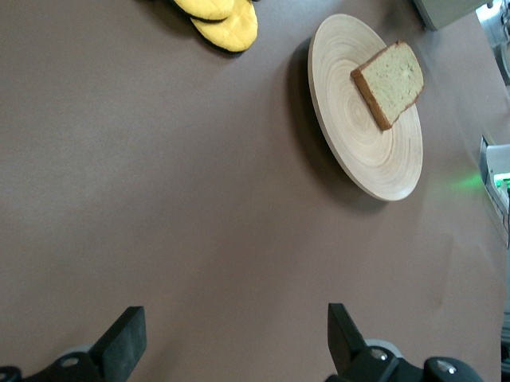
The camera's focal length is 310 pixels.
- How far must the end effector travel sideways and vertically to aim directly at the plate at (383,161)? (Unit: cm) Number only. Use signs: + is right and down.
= [21.9, -8.7]
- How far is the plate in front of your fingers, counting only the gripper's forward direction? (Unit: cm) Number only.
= 35.5
